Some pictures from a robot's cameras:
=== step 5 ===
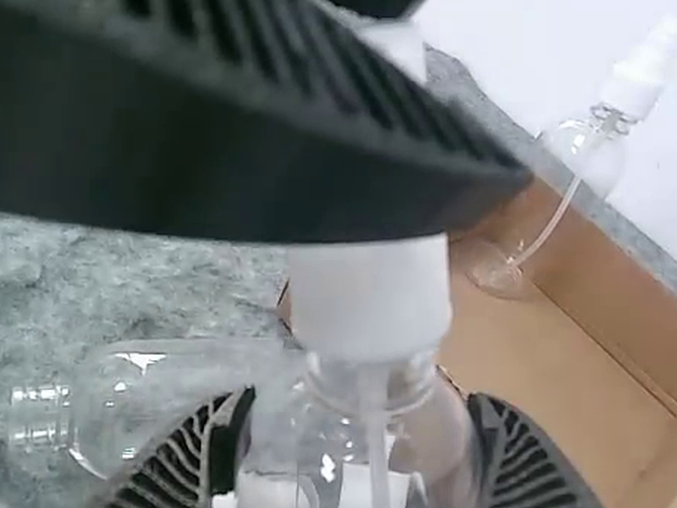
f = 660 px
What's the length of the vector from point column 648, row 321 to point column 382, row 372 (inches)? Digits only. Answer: 10.3
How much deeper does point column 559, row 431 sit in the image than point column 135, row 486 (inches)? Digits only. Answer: 7.5
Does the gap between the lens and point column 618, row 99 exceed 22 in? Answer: no
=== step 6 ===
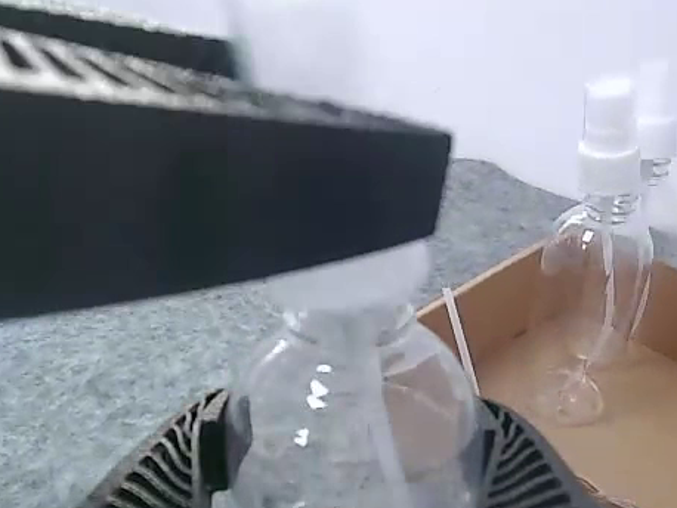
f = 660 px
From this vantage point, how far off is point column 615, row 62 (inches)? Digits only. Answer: 17.8
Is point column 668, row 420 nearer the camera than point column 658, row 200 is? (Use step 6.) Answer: yes
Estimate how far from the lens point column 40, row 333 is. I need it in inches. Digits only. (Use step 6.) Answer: 13.8
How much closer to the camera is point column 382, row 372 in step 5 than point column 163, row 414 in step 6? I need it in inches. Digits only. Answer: 7.9
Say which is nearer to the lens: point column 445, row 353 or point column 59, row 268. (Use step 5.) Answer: point column 59, row 268
